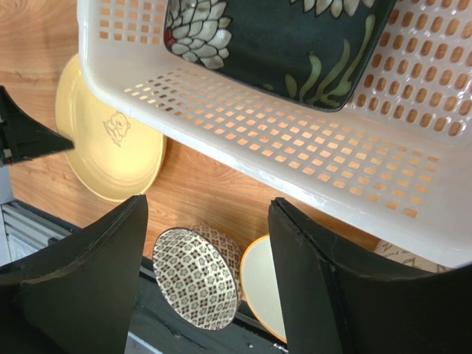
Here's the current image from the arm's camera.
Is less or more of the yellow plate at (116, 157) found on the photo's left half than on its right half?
More

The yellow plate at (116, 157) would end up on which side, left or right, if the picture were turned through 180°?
Right

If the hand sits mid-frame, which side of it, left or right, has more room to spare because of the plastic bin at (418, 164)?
Left

